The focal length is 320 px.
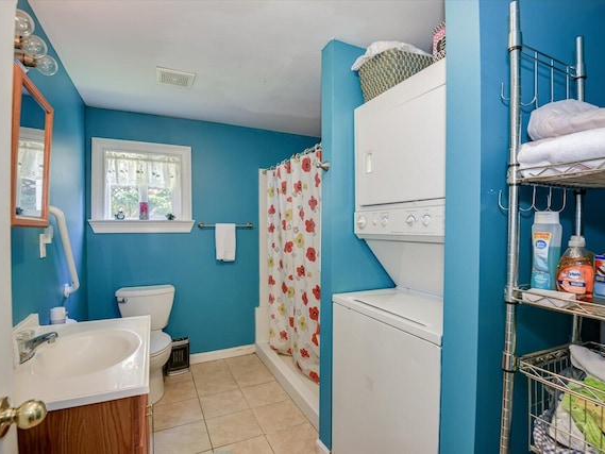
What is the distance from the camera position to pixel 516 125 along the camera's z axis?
0.88 meters

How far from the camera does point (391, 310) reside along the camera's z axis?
4.42 feet

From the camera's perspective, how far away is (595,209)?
1.16m

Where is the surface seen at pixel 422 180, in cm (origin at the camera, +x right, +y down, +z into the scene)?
(48, -19, 126)

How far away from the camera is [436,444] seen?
41.9 inches

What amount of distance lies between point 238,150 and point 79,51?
1.47m

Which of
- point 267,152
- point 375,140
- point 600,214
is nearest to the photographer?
point 600,214

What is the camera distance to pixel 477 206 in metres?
0.94

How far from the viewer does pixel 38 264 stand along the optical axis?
1.55 metres

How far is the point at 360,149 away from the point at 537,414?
1289 millimetres

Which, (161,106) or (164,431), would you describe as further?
(161,106)

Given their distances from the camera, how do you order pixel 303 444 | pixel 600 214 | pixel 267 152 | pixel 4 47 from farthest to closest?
1. pixel 267 152
2. pixel 303 444
3. pixel 600 214
4. pixel 4 47

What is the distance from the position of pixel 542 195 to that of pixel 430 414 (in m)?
0.84

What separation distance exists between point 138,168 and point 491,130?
278cm

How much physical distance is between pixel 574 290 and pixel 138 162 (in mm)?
3053

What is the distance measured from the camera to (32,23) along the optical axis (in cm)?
110

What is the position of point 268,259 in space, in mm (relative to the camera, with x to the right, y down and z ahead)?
(-341, 332, 3213)

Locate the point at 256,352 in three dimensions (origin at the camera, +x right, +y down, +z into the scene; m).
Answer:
(-0.45, 1.25, 3.19)

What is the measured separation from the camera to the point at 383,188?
4.88 feet

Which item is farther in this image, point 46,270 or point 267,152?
point 267,152

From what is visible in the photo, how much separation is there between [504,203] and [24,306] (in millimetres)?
1900

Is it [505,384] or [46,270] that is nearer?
[505,384]

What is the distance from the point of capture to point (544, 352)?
3.28 ft
